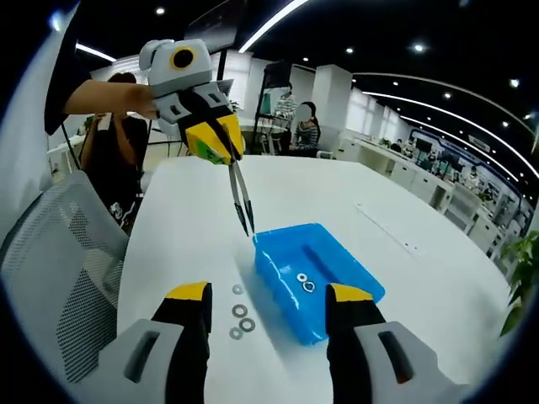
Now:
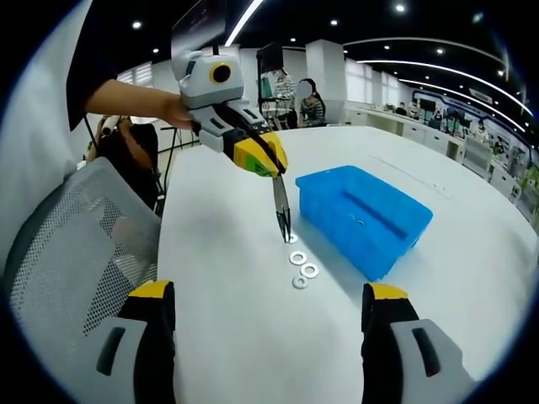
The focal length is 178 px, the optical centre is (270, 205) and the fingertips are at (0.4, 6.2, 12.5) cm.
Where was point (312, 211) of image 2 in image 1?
[263, 270]
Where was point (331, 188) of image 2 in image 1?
[290, 246]
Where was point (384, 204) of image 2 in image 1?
[341, 270]
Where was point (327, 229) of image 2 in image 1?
[273, 289]
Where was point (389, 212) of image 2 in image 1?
[344, 278]
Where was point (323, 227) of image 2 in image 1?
[270, 286]
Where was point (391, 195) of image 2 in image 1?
[349, 264]
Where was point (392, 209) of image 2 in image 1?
[347, 276]
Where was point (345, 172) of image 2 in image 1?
[309, 230]
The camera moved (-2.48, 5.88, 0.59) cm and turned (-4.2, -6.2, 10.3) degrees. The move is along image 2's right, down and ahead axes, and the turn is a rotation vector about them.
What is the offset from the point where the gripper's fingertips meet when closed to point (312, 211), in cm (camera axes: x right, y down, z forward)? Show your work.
In image 1: (263, 270)
Lens distortion: too large to triangulate
Depth by eye ≈ 22.8 cm
Right of the camera ≈ 5.5 cm
Down from the camera ≈ 0.9 cm
Offset = (right, down, depth) - fingertips = (5.5, 0.9, 22.8) - (0.4, 6.2, 12.5) = (5.1, -5.3, 10.3) cm
Would the fingertips close on that exact spot? no
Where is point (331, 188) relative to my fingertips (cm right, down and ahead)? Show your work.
In image 1: (290, 246)
Lens distortion: small
Corrected for the turn = (290, 246) rotated by (4.2, 6.2, -10.3) degrees = (315, 227)
Parallax in y = 227 - 188 = 39 px
Pixels from centre = 227 - 205 = 22 px
Depth = (focal length × move down - pixels from centre × move ahead) / parallax = (178 × 5.88 - 22 × 0.59) / 39 = (1046.64 - 12.98) / 39 = 1033.66 / 39 = 26.5 cm
Right of the camera ≈ 9.4 cm
Down from the camera ≈ -2.5 cm
Offset = (right, down, depth) - fingertips = (9.4, -2.5, 26.5) - (0.4, 6.2, 12.5) = (9.0, -8.7, 14.0) cm
Would the fingertips close on that exact spot? no
